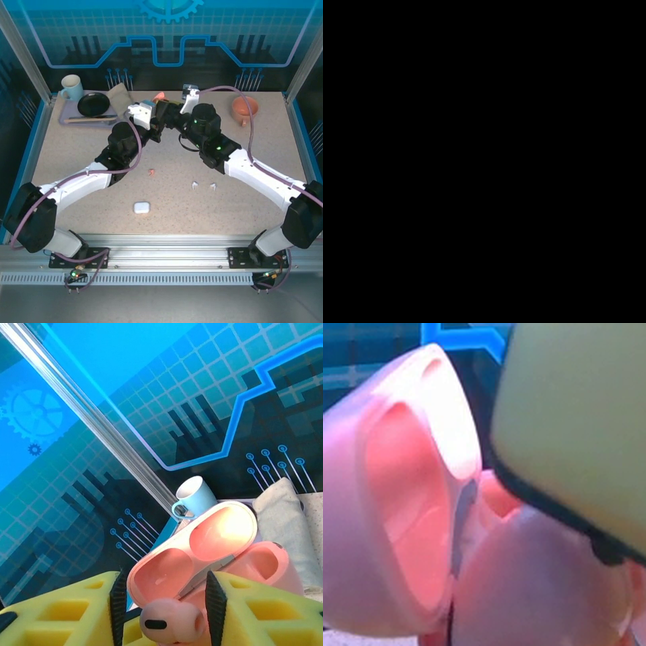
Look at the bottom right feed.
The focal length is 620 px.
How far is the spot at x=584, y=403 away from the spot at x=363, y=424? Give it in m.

0.02 meters

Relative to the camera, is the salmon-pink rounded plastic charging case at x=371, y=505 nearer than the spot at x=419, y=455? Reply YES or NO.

YES

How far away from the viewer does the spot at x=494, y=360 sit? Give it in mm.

547 millimeters

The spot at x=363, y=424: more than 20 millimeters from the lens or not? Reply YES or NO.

YES

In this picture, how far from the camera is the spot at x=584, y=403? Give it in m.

0.04 meters

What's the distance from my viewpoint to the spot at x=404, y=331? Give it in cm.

49 centimeters

